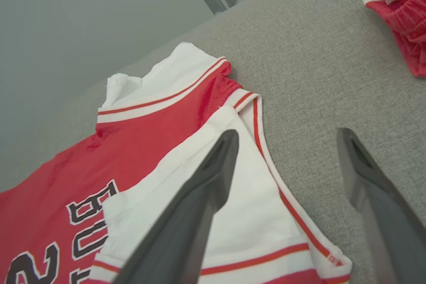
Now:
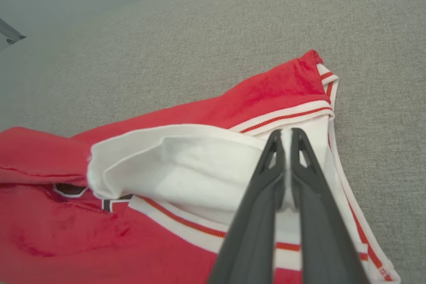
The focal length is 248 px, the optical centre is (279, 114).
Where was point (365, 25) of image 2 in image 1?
[278, 45]
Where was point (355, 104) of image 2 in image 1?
[280, 114]
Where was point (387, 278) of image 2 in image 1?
[337, 264]
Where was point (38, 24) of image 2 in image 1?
[10, 137]
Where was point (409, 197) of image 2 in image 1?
[342, 181]
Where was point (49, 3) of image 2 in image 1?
[16, 114]
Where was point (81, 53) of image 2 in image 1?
[40, 149]
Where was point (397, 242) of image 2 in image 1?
[341, 229]
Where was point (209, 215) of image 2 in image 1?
hidden
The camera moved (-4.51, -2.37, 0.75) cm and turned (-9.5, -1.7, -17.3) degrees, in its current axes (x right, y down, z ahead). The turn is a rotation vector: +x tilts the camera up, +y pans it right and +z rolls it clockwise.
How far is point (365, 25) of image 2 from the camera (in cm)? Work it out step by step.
Match in image 1: (278, 45)
Lens distortion: small
Without the rotation = (278, 45) rotated by (9.5, 1.7, 17.3) degrees = (314, 3)
Shift in x = 314 - 365 = -51 px
Pixels from centre = 314 - 279 = 35 px
Depth = (focal length * move right - pixels from centre * move ahead) / shift = (248 * (-4.51) - 35 * 0.75) / (-51) = (-1118.48 - 26.25) / (-51) = -1144.73 / (-51) = 22.4 cm
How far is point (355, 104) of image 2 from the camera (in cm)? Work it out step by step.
Match in image 1: (280, 114)
Lens distortion: small
Without the rotation = (280, 114) rotated by (9.5, 1.7, 17.3) degrees = (294, 75)
Shift in x = 294 - 355 = -61 px
Pixels from centre = 294 - 279 = 15 px
Depth = (focal length * move right - pixels from centre * move ahead) / shift = (248 * (-4.51) - 15 * 0.75) / (-61) = (-1118.48 - 11.25) / (-61) = -1129.73 / (-61) = 18.5 cm
